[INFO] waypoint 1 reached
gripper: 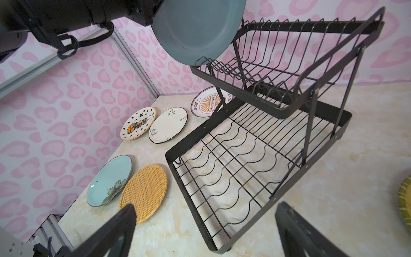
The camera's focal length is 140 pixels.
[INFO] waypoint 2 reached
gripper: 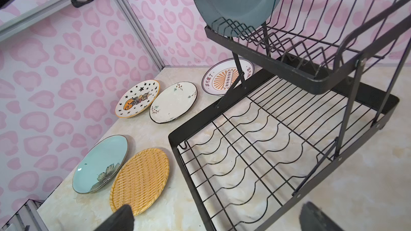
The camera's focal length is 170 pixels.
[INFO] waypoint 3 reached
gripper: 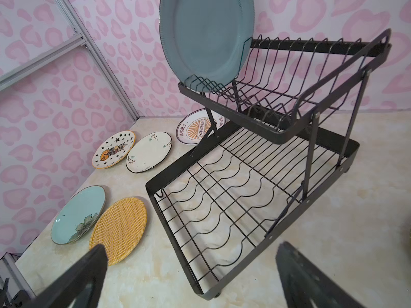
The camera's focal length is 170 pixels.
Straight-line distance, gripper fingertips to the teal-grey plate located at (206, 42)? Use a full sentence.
The separation between the fingertips and the teal-grey plate located at (206, 42) measures 37.3 centimeters.
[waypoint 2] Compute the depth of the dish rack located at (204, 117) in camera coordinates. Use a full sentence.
Seen from the camera, the dish rack located at (204, 117) lies at a depth of 48.1 centimeters.
